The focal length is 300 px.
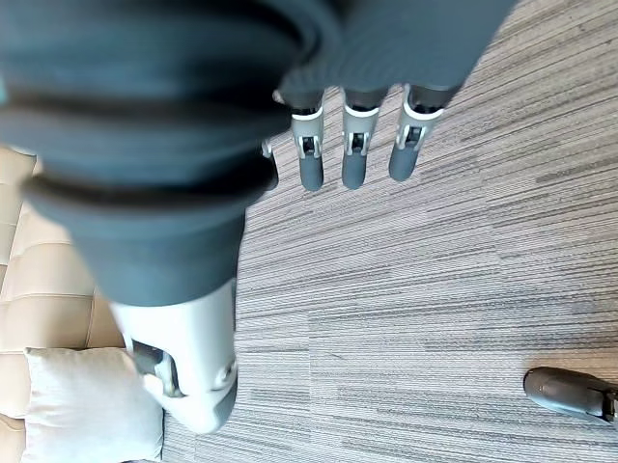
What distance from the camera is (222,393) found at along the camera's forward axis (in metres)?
0.083

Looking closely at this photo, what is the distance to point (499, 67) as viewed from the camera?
0.623m

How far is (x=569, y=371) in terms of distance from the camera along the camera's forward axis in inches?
19.31

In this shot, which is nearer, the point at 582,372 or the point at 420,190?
the point at 582,372

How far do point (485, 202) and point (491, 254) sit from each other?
4.11 inches

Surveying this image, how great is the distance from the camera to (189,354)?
0.069m

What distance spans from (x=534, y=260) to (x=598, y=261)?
85 mm

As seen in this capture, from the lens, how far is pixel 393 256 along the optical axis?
699 mm

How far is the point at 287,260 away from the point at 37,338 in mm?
884

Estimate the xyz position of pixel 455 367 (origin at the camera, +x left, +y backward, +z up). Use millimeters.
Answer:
(-310, -595, -233)

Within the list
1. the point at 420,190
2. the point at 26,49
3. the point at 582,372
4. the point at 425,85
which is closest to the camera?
the point at 26,49

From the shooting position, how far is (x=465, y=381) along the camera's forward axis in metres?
0.581

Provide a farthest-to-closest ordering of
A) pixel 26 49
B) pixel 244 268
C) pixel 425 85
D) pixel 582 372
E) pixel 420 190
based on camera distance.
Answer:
pixel 244 268 → pixel 420 190 → pixel 582 372 → pixel 425 85 → pixel 26 49

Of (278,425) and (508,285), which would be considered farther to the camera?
(278,425)

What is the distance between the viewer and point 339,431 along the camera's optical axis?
2.329ft

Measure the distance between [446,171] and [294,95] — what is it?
2.190 feet

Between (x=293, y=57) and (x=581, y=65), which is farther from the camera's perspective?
(x=581, y=65)

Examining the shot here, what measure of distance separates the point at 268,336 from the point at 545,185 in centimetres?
72.2

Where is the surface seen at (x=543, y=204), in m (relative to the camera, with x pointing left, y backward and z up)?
(-0.444, -0.548, 0.078)

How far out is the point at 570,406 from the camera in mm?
464

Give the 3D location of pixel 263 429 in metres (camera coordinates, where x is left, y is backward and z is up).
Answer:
(0.089, -0.833, -0.498)

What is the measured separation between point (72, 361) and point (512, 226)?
1.249 meters

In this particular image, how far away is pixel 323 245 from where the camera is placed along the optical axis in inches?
32.21
